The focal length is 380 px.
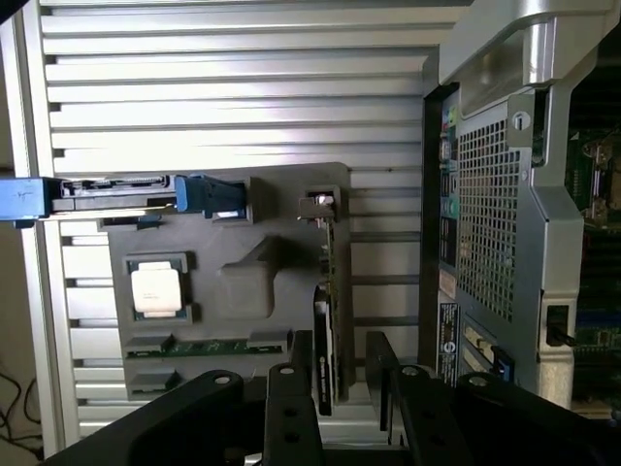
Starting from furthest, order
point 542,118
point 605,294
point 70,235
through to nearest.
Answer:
1. point 70,235
2. point 605,294
3. point 542,118

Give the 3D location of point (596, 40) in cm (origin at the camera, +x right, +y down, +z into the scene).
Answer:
(12.4, -8.5, 16.3)

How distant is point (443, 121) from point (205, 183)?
209mm

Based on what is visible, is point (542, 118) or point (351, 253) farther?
point (351, 253)

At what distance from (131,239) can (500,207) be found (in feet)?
0.977

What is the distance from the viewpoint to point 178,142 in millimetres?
340

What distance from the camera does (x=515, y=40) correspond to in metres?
0.195

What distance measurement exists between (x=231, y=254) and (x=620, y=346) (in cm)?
35.1

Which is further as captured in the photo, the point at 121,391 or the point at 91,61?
the point at 121,391

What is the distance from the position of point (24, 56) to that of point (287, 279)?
0.307 meters

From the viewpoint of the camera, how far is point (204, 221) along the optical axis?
340 mm

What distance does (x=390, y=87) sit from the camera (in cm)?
32.9

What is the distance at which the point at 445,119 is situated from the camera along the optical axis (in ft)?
1.000

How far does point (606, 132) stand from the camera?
1.008 feet

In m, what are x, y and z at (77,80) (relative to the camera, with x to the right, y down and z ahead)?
(-0.209, -0.141, 0.339)

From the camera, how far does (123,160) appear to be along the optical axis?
34.4cm

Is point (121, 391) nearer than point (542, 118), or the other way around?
point (542, 118)

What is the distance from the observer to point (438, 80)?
10.95 inches

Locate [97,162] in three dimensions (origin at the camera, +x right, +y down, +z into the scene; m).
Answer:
(-0.194, -0.068, 0.345)

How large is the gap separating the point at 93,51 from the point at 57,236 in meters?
0.170

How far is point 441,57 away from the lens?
270mm

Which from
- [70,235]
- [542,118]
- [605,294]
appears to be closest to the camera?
[542,118]

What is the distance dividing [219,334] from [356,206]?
0.562ft
